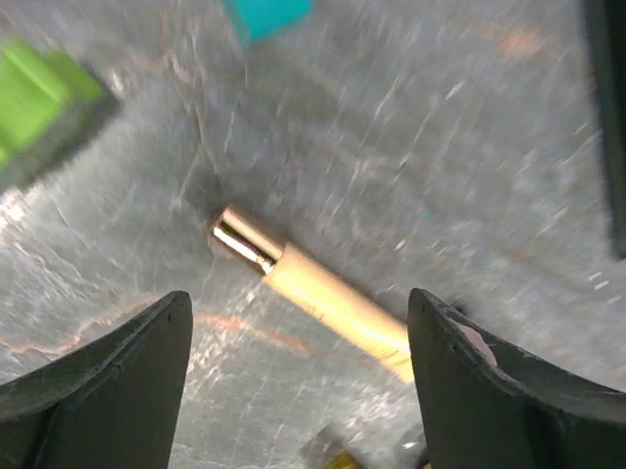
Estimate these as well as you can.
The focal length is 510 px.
**Question:** what's the real distance the surface at (309, 378) to the surface at (267, 83)
**Answer:** 5.2 inches.

**Question:** How far off is the surface at (315, 246) from whoever took this picture?
**Answer:** 8.7 inches.

**Question:** What's the camera depth reading for the surface at (309, 378)?
**Answer:** 9.2 inches.

**Question:** From this vantage point, how far off is the surface at (267, 83)?
**Answer:** 7.9 inches.

**Question:** Estimate how far from the lens the surface at (115, 405) is.
**Answer:** 3.4 inches.

**Question:** Calculate the distance from the surface at (27, 323) to the surface at (315, 246).
**Answer:** 4.7 inches.

